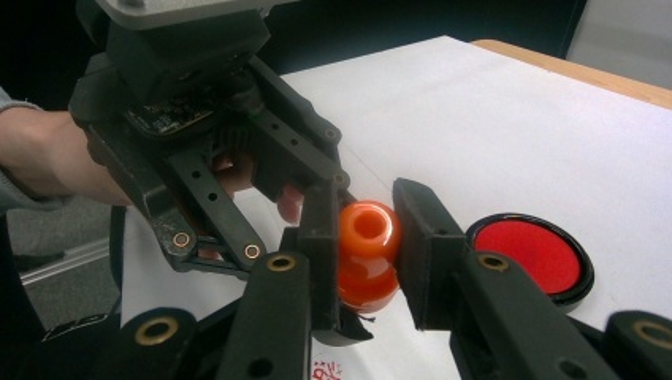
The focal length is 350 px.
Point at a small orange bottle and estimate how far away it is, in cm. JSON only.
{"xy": [370, 241], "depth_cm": 9.1}
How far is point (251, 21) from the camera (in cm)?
10.6
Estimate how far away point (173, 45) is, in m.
0.10
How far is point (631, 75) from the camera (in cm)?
135.5
